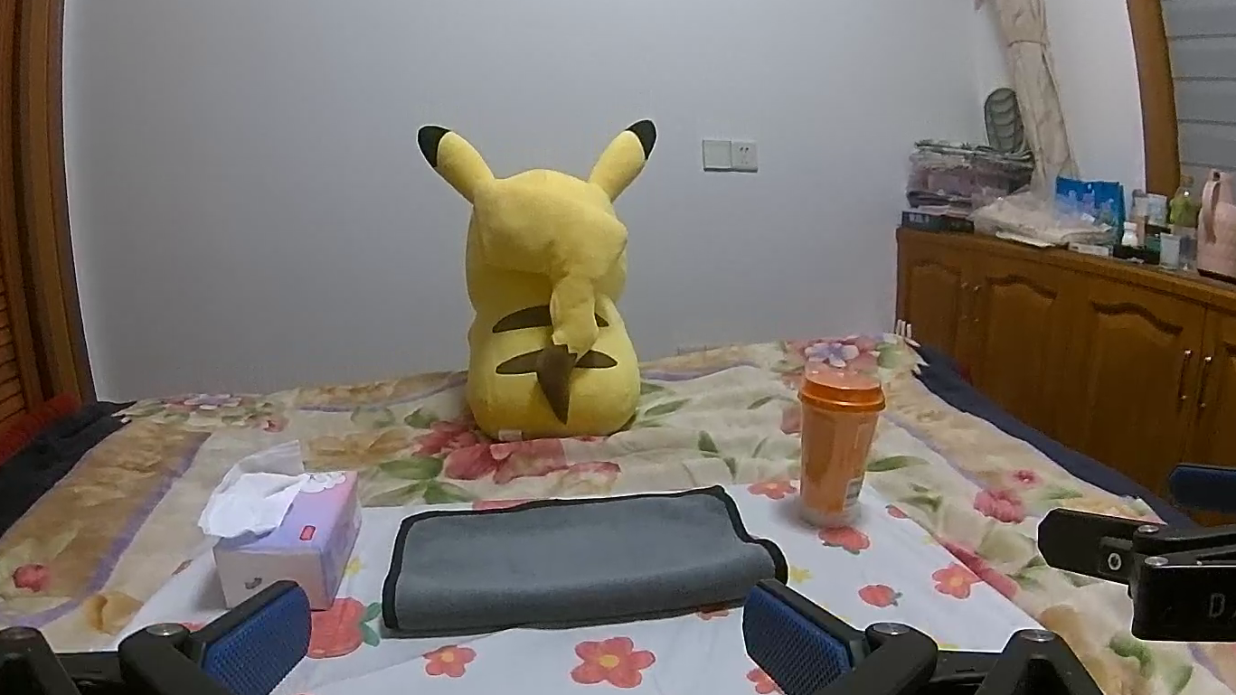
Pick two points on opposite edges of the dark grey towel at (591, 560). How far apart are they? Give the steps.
Physical size ~ 29.8 cm
Endpoints: (387, 576), (775, 546)
Size in pixels = sqrt((775 - 387)**2 + (576 - 546)**2) = 389 px
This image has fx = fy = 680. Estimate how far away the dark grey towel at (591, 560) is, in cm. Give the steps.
Distance = focal length * physical size / size in pixels = 680 * 29.8 / 389 = 52.1 cm
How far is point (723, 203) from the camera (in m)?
1.803
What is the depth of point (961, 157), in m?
1.502
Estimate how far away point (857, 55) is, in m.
1.665
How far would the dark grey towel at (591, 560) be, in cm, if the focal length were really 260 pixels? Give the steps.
Distance = focal length * physical size / size in pixels = 260 * 29.8 / 389 = 19.9 cm
